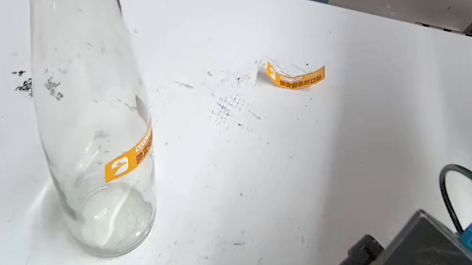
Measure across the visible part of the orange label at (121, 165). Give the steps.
Real size ≈ 4.1 cm
Edge pixels: (105, 181), (152, 137)
Size in the image = √((152 - 105)² + (181 - 137)²) = 64 px
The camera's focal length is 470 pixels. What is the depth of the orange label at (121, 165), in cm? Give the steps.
Depth = focal length · real size / size in the image = 470 · 4.1 / 64 = 30.1 cm
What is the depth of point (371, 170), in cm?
46.5
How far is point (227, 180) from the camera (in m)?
0.45
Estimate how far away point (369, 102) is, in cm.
53.3
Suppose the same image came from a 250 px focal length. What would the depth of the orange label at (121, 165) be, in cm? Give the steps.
Depth = focal length · real size / size in the image = 250 · 4.1 / 64 = 16.0 cm
